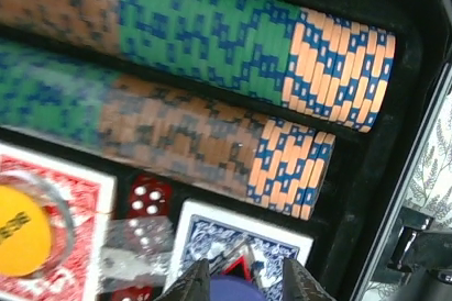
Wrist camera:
Straight-line distance, gripper fingertips to the yellow button? Tell me briefly. Estimated at 13 cm.
